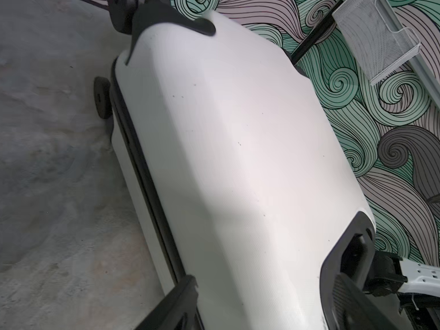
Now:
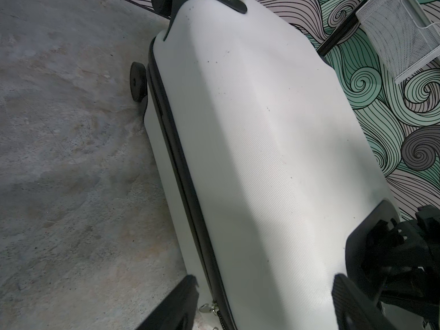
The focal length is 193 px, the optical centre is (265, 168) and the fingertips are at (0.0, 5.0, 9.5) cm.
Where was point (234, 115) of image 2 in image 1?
[202, 156]
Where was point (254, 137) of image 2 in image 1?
[224, 178]
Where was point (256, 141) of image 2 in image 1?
[226, 182]
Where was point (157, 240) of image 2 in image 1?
[133, 268]
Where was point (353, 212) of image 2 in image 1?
[329, 234]
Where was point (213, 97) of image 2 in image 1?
[179, 137]
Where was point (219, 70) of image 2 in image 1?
[185, 105]
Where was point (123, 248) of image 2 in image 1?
[95, 282]
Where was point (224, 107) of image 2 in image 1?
[192, 147]
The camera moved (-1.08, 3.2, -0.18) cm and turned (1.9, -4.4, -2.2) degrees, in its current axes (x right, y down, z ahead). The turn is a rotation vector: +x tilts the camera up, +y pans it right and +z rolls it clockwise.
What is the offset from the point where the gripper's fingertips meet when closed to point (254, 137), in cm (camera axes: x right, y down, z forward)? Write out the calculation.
Match in image 1: (224, 178)
Lens distortion: small
Corrected for the turn = (224, 178) rotated by (-1.9, 4.4, 2.2) degrees = (239, 183)
Parallax in y = 183 − 137 = 46 px
Pixels from centre = 183 − 168 = 15 px
Depth = (focal length × move down − pixels from centre × move ahead) / parallax = (193 × 3.2 − 15 × (-0.18)) / 46 = (617.6 − (-2.7)) / 46 = 620.3 / 46 = 13.5 cm
Right of the camera ≈ -0.8 cm
Down from the camera ≈ -2.0 cm
Offset = (right, down, depth) − fingertips = (-0.8, -2.0, 13.5) − (0.0, 5.0, 9.5) = (-0.8, -7.0, 4.0) cm
Between the fingers? no
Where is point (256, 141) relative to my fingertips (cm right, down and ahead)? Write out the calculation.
Match in image 1: (226, 182)
Lens distortion: small
Corrected for the turn = (226, 182) rotated by (-1.9, 4.4, 2.2) degrees = (241, 187)
Parallax in y = 187 − 141 = 46 px
Pixels from centre = 187 − 168 = 19 px
Depth = (focal length × move down − pixels from centre × move ahead) / parallax = (193 × 3.2 − 19 × (-0.18)) / 46 = (617.6 − (-3.42)) / 46 = 621.02 / 46 = 13.5 cm
Right of the camera = (x − centre x) × depth / focal length = (256 − 265) × 13.5 / 193 = -0.6 cm
Down from the camera = (y − centre y) × depth / focal length = (141 − 168) × 13.5 / 193 = -1.9 cm
Offset = (right, down, depth) − fingertips = (-0.6, -1.9, 13.5) − (0.0, 5.0, 9.5) = (-0.6, -6.9, 4.0) cm
Between the fingers? no
